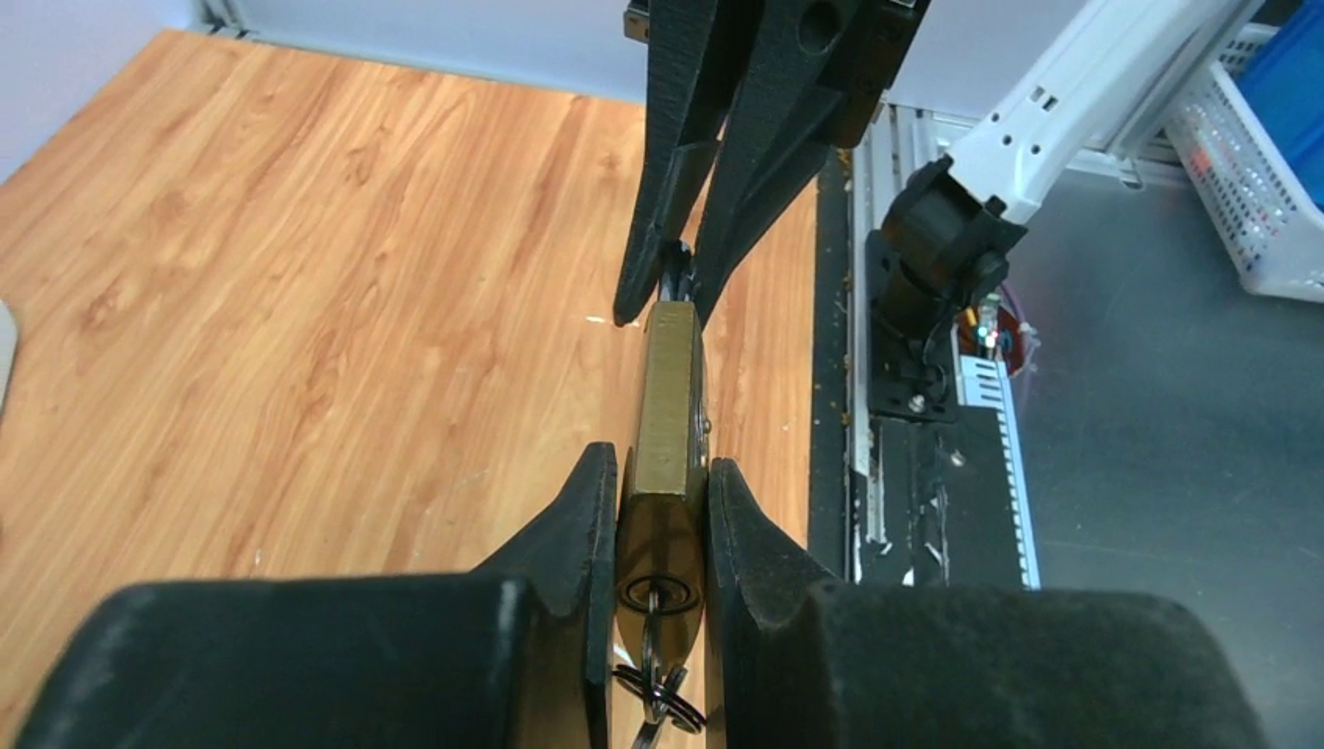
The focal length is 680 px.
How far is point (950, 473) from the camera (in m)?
0.498
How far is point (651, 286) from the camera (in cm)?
16.9
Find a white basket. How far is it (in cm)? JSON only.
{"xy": [1267, 214], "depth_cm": 59.7}
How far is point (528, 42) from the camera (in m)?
0.748
